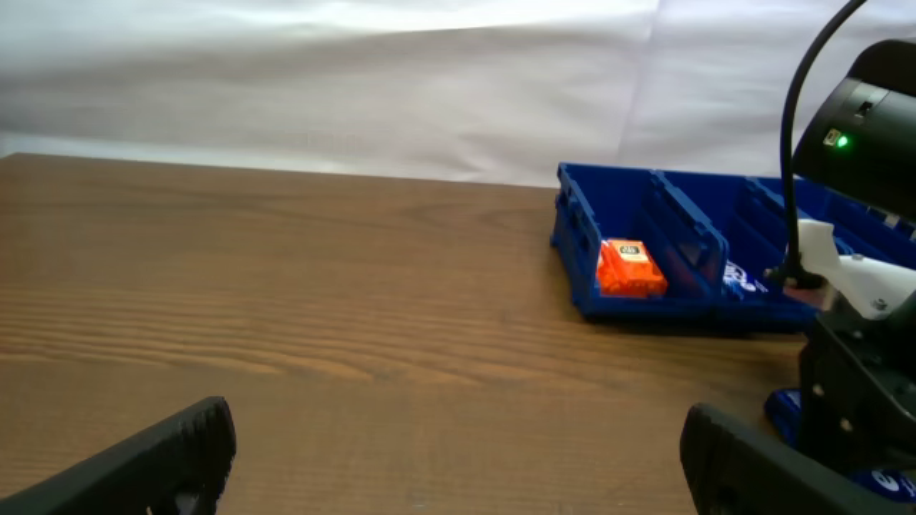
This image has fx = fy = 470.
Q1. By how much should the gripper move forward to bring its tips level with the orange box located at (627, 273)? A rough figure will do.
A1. About 11 inches.

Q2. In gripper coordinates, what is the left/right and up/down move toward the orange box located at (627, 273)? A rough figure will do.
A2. Go 5 inches to the right and 4 inches down.

